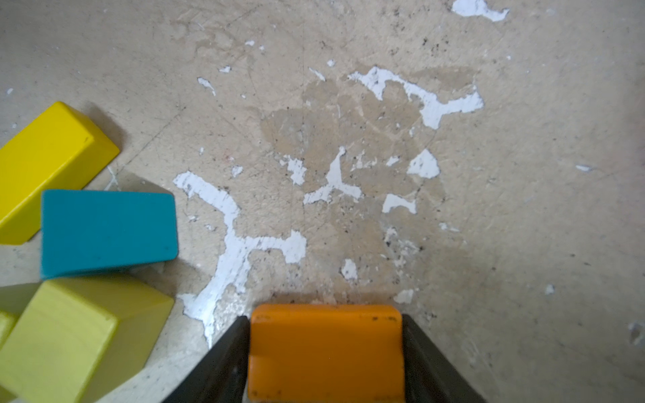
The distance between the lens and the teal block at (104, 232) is 8.7 cm.
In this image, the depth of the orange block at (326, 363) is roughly 7.9 cm.
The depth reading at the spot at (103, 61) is 12.3 cm.
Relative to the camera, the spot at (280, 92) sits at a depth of 11.9 cm.
